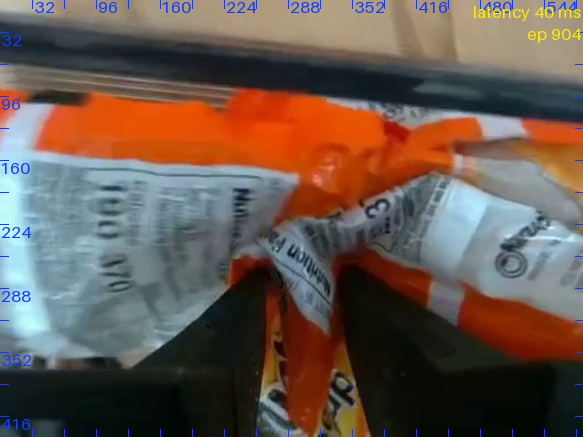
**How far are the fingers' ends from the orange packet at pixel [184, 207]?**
Roughly 1.7 in

